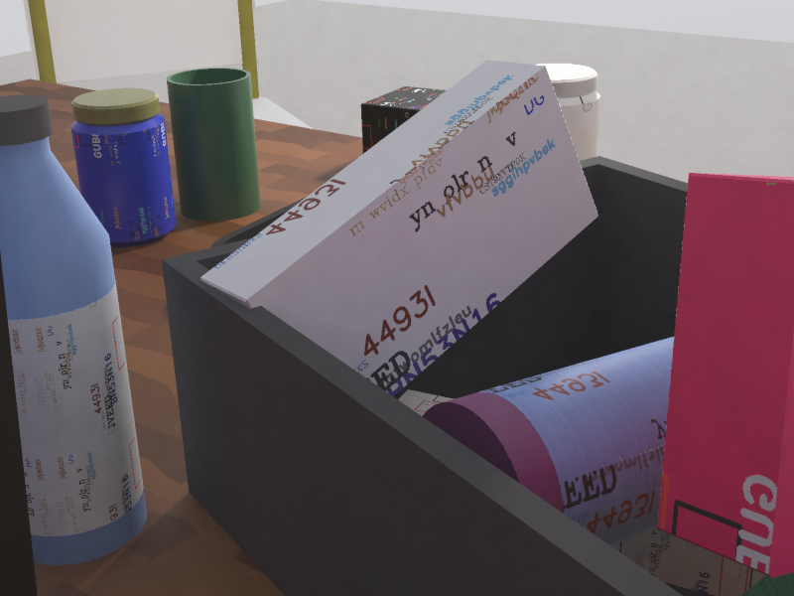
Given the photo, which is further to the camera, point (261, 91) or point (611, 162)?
point (261, 91)

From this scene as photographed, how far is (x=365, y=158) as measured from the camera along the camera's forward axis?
496 millimetres

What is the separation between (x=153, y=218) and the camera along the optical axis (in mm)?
850

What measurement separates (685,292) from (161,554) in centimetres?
28.8

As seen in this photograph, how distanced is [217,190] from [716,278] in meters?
0.653

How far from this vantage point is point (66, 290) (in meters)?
0.443

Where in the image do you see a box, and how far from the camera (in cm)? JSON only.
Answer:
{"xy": [423, 227], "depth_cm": 47.9}

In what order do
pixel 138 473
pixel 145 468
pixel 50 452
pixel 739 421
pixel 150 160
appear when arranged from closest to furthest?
pixel 739 421 → pixel 50 452 → pixel 138 473 → pixel 145 468 → pixel 150 160

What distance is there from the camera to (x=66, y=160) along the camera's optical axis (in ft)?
3.561

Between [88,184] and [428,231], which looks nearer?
[428,231]

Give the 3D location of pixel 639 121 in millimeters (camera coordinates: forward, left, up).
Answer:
(3769, -819, 595)

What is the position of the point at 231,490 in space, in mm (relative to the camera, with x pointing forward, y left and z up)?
(486, 72, -84)

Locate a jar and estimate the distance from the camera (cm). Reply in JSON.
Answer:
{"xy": [124, 164], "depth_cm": 82.5}

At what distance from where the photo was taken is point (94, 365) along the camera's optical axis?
46.2 centimetres

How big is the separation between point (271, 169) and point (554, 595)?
2.575 ft

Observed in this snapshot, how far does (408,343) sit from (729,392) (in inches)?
8.57

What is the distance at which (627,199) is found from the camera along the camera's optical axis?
59.4cm

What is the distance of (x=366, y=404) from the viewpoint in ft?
1.189

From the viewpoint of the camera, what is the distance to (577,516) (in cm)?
36.5
